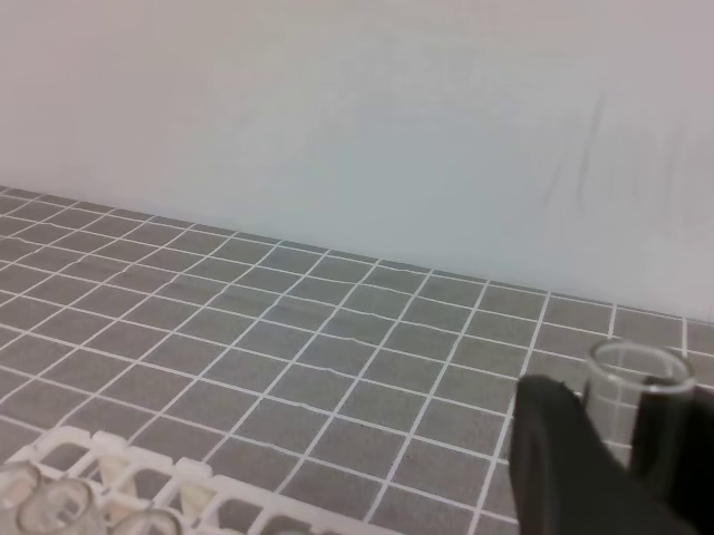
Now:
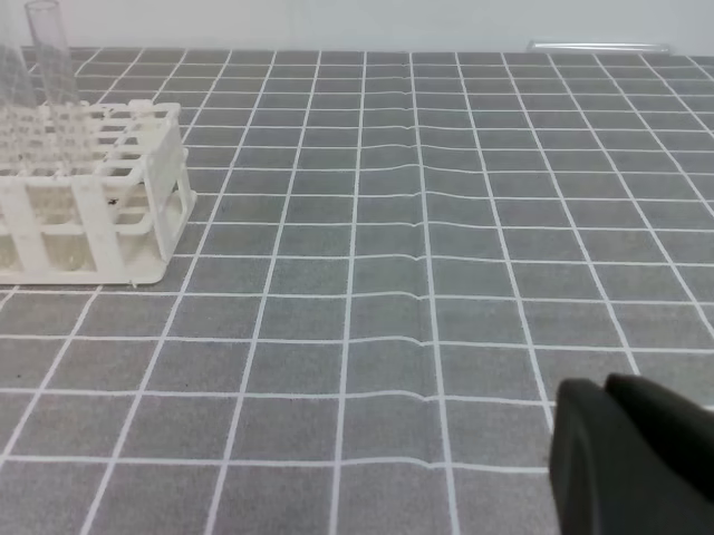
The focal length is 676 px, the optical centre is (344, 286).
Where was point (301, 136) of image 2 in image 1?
out of view
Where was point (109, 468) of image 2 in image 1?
out of view
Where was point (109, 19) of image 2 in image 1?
[449, 242]
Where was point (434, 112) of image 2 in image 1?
out of view
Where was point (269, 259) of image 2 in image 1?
out of view
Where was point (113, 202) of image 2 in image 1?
out of view
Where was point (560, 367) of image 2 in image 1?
out of view
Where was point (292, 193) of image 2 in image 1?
out of view
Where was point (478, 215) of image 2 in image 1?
out of view
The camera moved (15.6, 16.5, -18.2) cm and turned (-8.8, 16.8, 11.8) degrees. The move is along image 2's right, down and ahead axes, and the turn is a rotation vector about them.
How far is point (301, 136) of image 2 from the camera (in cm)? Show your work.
In image 1: out of view, so can't triangulate
Depth ≈ 55.4 cm
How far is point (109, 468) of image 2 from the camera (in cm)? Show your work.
In image 1: out of view, so can't triangulate
Depth ≈ 28.7 cm
